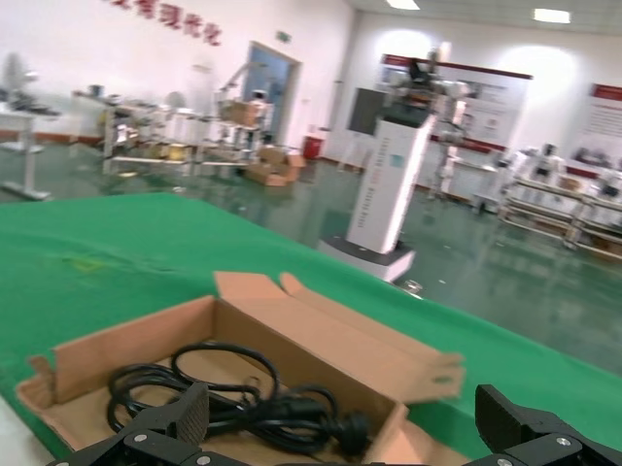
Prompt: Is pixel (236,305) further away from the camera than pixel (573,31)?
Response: nope

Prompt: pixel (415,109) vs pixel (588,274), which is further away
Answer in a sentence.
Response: Pixel (588,274) is further away.

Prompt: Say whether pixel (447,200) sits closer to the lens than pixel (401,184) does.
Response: nope

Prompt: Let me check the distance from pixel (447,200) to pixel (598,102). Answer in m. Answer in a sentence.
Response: That's roughly 2.43 m.

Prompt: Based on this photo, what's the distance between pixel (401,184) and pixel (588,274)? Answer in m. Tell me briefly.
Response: Around 3.19 m, point to point.

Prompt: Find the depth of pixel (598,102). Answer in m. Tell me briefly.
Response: 5.34 m.

